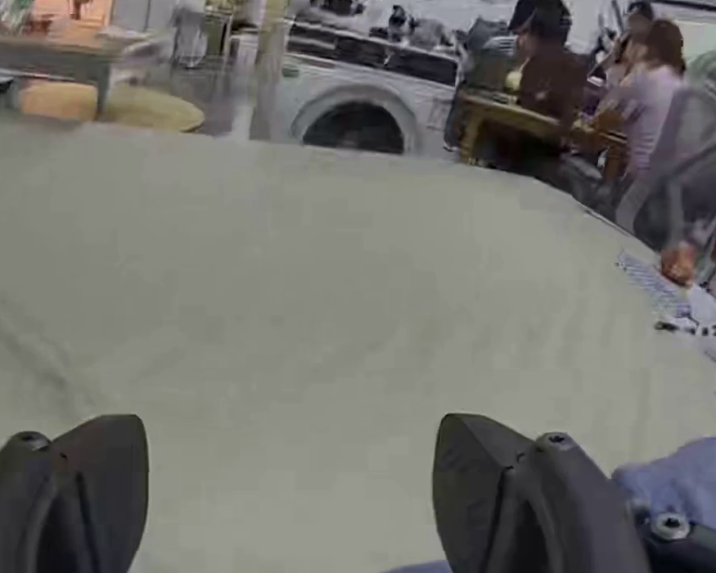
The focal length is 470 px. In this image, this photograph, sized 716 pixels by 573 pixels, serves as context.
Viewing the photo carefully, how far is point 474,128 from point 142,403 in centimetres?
151.2

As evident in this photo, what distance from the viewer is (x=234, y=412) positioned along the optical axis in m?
0.349

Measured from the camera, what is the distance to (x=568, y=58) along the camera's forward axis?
1446 millimetres

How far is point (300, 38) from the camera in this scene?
1.213 metres

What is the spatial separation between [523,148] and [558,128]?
0.364 m

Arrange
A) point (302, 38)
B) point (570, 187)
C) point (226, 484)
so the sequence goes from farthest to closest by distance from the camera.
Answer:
point (570, 187), point (302, 38), point (226, 484)

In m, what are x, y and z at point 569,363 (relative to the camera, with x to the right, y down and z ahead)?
(0.254, 0.098, 0.528)

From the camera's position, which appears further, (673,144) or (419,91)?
(419,91)

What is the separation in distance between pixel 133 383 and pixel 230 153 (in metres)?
0.669

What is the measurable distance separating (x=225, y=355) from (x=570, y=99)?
1.577m

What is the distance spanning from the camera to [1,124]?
72.8cm

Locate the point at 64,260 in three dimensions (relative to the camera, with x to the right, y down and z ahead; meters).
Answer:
(-0.313, -0.019, 0.432)

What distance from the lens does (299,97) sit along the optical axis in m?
1.308

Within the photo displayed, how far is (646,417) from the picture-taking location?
46.9 centimetres

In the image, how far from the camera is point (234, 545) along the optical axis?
0.257 m

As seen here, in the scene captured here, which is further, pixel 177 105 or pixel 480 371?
pixel 177 105

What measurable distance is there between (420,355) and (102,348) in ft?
0.996

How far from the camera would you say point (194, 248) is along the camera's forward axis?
53.7cm

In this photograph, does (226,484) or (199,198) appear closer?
(226,484)

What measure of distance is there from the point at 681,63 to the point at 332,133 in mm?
1320

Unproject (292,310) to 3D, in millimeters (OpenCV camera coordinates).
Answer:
(-68, 26, 485)

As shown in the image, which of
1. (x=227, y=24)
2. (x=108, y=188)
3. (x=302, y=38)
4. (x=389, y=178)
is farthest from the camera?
(x=227, y=24)

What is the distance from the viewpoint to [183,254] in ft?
1.692
